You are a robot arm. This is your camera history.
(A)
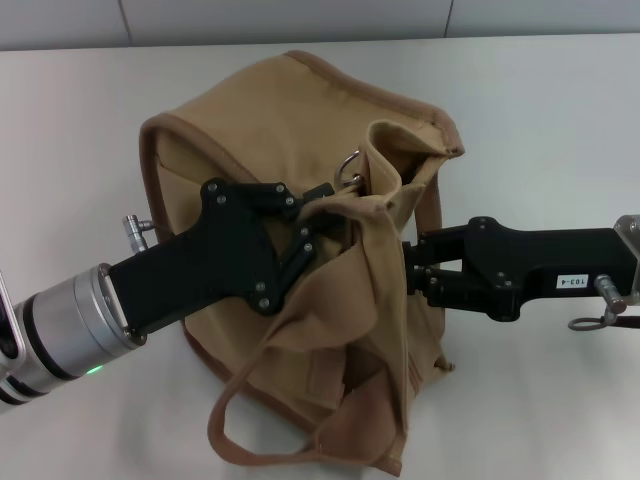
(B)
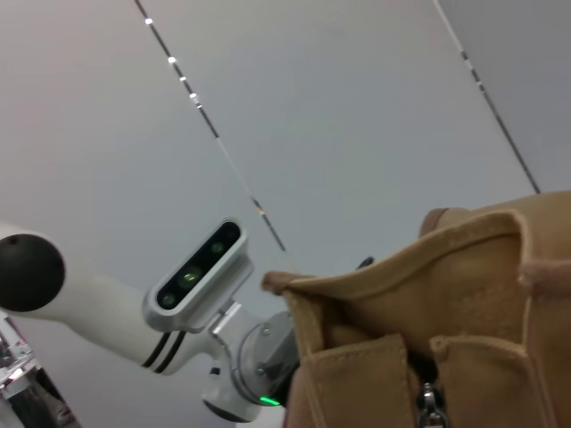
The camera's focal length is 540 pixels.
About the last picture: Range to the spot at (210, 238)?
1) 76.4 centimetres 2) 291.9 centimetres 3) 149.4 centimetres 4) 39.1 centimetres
4)

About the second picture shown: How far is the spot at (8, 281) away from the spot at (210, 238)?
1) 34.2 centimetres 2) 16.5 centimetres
2)

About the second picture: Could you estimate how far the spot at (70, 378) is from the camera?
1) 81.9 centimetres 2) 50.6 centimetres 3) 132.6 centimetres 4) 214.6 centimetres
1)

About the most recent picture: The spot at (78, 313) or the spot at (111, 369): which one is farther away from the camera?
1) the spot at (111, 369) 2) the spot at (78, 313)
1)

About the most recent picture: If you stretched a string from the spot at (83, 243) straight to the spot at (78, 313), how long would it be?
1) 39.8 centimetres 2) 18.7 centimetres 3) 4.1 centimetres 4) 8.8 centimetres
1)

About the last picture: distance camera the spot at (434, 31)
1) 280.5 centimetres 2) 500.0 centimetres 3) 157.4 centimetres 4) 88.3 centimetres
4)

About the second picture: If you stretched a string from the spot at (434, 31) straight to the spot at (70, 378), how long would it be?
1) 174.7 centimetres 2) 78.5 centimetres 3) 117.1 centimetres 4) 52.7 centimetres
2)

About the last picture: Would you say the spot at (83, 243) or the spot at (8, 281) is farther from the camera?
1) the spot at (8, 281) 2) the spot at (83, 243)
2)

